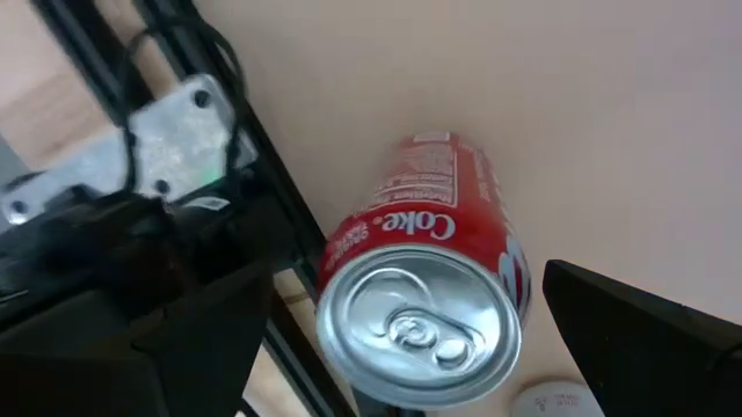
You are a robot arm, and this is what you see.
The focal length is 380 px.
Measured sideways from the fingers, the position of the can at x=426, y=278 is 4 millimeters to the right.
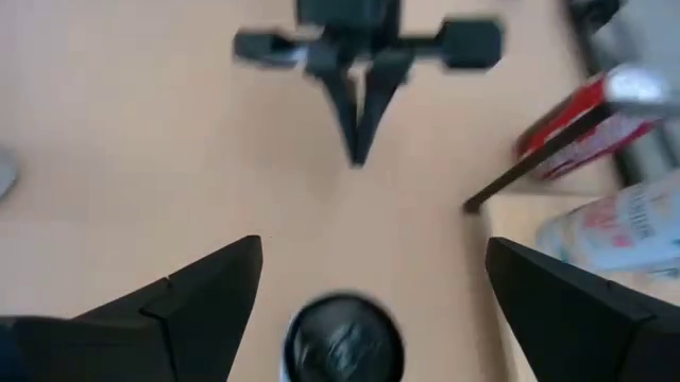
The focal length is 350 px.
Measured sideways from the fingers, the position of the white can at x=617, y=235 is 170 millimeters to the right.
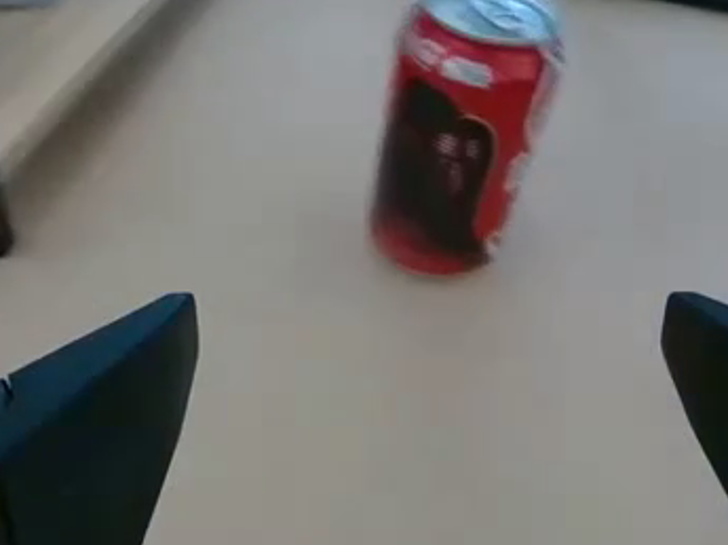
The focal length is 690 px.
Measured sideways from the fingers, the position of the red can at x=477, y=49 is 31 millimeters to the right.
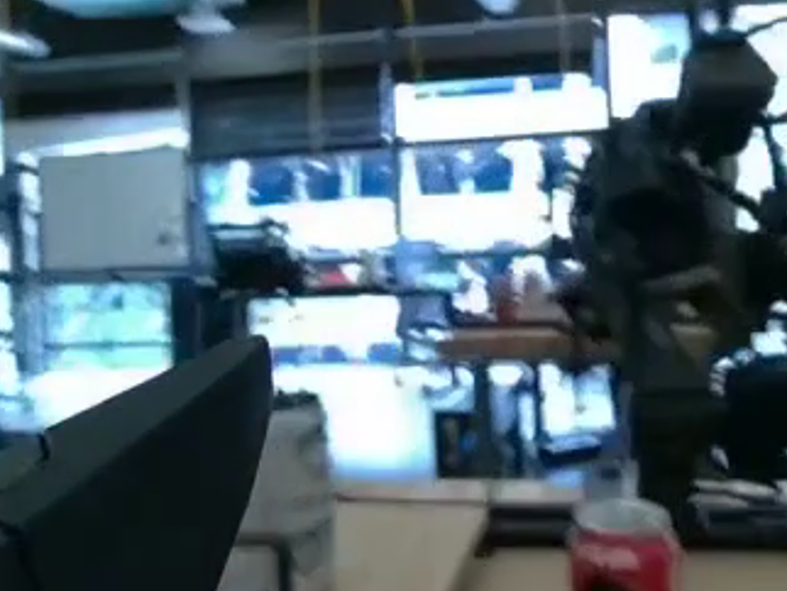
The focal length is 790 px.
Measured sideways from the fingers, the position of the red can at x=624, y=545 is 70 millimeters to the right.
